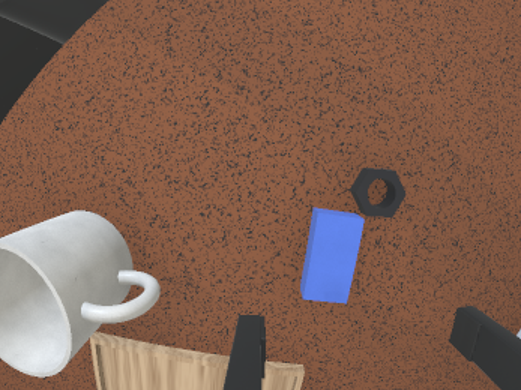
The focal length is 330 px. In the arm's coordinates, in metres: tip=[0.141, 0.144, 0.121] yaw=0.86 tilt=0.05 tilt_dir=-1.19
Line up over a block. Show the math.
Block: pixel (331, 255)
Where the gripper would land: (324, 255)
Error right in the image ≈ 0.005 m
Error up in the image ≈ 0.000 m
Image right, in the arm's axes = (cos(yaw), sin(yaw)) = (cos(0.86), sin(0.86)) = (0.652, 0.758)
Image up, in the arm's axes = (-sin(yaw), cos(yaw)) = (-0.758, 0.652)
Move = error right × image right + error up × image up = 0.005 × (0.652, 0.758) + 0.000 × (-0.758, 0.652) = (0.003, 0.004) m
New position = tip + move = (0.141, 0.144) + (0.003, 0.004) = (0.144, 0.148) m
Length of the move = √(0.003² + 0.004²) = 0.005 m
Lined up before the move (within 0.02 m)? 0.005 < 0.02, so yes
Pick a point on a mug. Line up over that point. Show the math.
Mug: pixel (75, 278)
Where the gripper would land: (324, 255)
Error right in the image ≈ -0.145 m
Error up in the image ≈ 0.000 m
Image right, in the arm's axes = (cos(yaw), sin(yaw)) = (cos(0.86), sin(0.86)) = (0.652, 0.758)
Image up, in the arm's axes = (-sin(yaw), cos(yaw)) = (-0.758, 0.652)
Move = error right × image right + error up × image up = -0.145 × (0.652, 0.758) + 0.000 × (-0.758, 0.652) = (-0.095, -0.110) m
New position = tip + move = (0.141, 0.144) + (-0.095, -0.110) = (0.046, 0.034) m
Length of the move = √((-0.095)² + (-0.110)²) = 0.145 m
Lined up before the move (within 0.02 m)? 0.145 ≥ 0.02, so no
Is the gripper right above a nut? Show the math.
Nut: pixel (391, 195)
Where the gripper would land: (324, 255)
Error right in the image ≈ 0.048 m
Error up in the image ≈ 0.040 m
Image right, in the arm's axes = (cos(yaw), sin(yaw)) = (cos(0.86), sin(0.86)) = (0.652, 0.758)
Image up, in the arm's axes = (-sin(yaw), cos(yaw)) = (-0.758, 0.652)
Move = error right × image right + error up × image up = 0.048 × (0.652, 0.758) + 0.040 × (-0.758, 0.652) = (0.001, 0.062) m
New position = tip + move = (0.141, 0.144) + (0.001, 0.062) = (0.142, 0.206) m
Length of the move = √(0.001² + 0.062²) = 0.062 m
Lined up (within 0.02 m)? 0.062 ≥ 0.02, so no
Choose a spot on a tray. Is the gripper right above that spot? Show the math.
Tray: pixel (183, 389)
Where the gripper would land: (324, 255)
Error right in the image ≈ -0.109 m
Error up in the image ≈ -0.134 m
Image right, in the arm's axes = (cos(yaw), sin(yaw)) = (cos(0.86), sin(0.86)) = (0.652, 0.758)
Image up, in the arm's axes = (-sin(yaw), cos(yaw)) = (-0.758, 0.652)
Move = error right × image right + error up × image up = -0.109 × (0.652, 0.758) + (-0.134) × (-0.758, 0.652) = (0.031, -0.170) m
New position = tip + move = (0.141, 0.144) + (0.031, -0.170) = (0.172, -0.026) m
Length of the move = √(0.031² + (-0.170)²) = 0.173 m
Lined up (within 0.02 m)? 0.173 ≥ 0.02, so no
